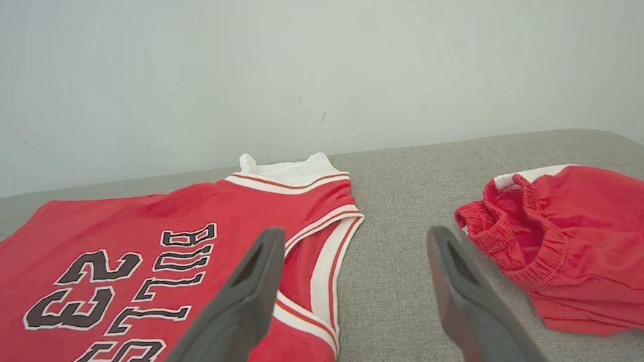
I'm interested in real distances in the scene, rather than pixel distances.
The segment joining the point at (94, 197) and the point at (149, 308) has a length of 306 mm.
A string stretched from the point at (261, 63) to the point at (97, 224) would measure 339 mm.
The depth of the point at (149, 308) is 302 mm.
